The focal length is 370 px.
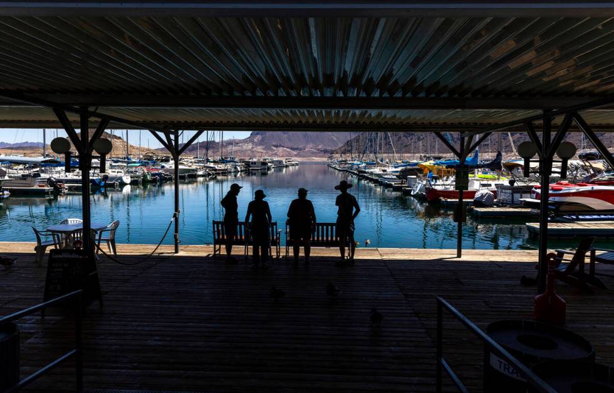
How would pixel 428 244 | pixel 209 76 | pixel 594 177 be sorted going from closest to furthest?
pixel 209 76
pixel 428 244
pixel 594 177

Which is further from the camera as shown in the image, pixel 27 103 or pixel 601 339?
pixel 27 103

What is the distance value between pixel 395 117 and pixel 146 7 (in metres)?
7.09

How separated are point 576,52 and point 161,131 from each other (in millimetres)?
8766

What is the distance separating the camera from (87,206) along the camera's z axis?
6344mm

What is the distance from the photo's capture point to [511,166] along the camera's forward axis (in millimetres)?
34562

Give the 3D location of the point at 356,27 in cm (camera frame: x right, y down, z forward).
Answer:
(47, -163, 358)

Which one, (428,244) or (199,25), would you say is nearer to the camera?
(199,25)

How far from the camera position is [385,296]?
6.38m

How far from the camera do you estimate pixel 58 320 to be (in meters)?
5.38

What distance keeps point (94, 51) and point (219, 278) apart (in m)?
4.54

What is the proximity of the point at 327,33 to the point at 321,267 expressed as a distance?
5501mm

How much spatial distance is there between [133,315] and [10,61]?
3680 millimetres

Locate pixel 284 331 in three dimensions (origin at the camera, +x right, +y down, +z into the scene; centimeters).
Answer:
(-30, 179, 493)

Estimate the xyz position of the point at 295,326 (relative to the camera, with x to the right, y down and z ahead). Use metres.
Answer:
(-0.16, 1.78, 5.07)

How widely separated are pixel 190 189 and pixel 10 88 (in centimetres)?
4121

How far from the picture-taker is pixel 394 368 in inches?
159

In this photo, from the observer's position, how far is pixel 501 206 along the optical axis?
2642 centimetres

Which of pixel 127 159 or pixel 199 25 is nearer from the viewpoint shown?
pixel 199 25

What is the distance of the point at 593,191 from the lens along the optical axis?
2112 cm

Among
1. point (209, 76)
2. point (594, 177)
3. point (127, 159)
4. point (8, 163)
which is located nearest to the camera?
point (209, 76)

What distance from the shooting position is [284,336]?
4762 millimetres

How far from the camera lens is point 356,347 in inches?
178
